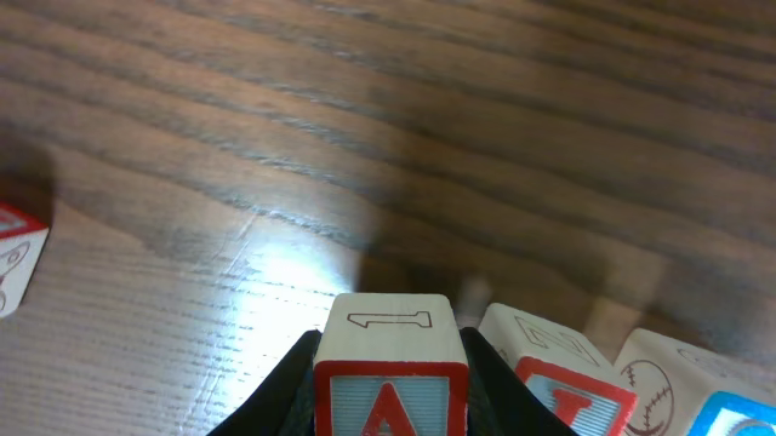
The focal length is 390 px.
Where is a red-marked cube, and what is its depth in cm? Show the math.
Pixel: (392, 367)
Endpoints: (314, 365), (467, 365)
Size in pixels = 467 - 314 = 153 px
True size ~ 2.9 cm
Distance from the camera = focal length * true size / size in pixels = 390 * 2.9 / 153 = 7.4 cm
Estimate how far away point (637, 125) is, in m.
0.108
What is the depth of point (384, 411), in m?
0.073
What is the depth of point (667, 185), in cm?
11.0
